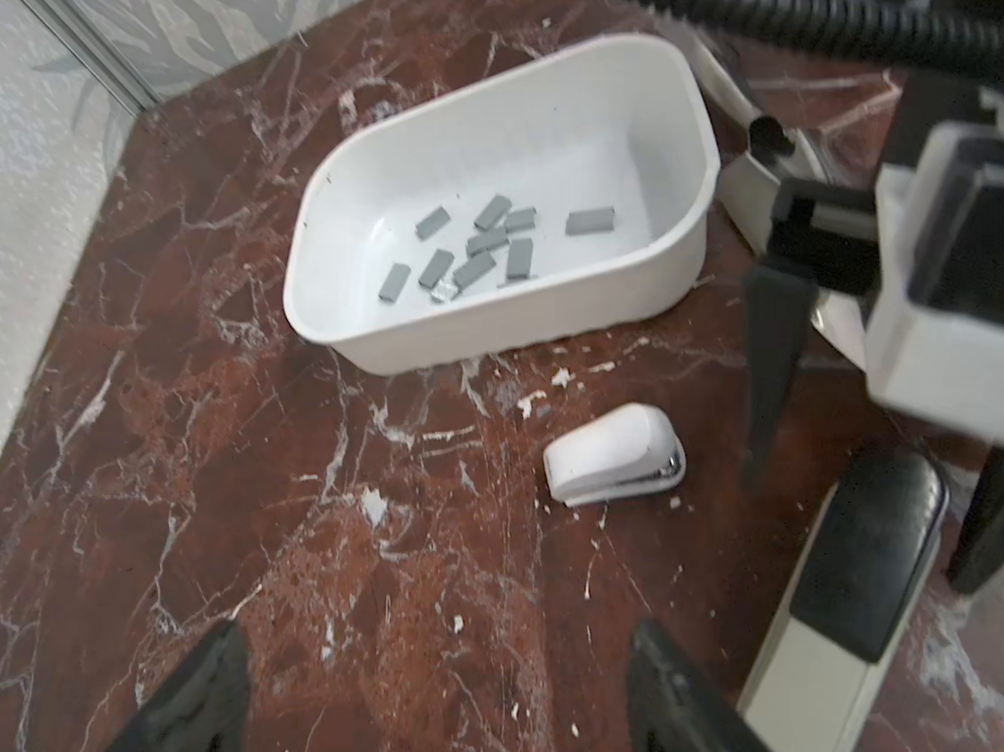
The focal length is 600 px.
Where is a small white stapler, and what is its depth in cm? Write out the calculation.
Location: (614, 458)
Endpoints: (545, 465), (678, 441)
Span in pixels = √((678 − 545)² + (465 − 441)²) = 135 px
Actual span ≈ 5.9 cm
Depth = focal length × actual span ÷ span in pixels = 600 × 5.9 ÷ 135 = 26.2 cm
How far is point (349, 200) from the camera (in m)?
0.431
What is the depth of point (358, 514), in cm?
33.8
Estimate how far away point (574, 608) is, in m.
0.267
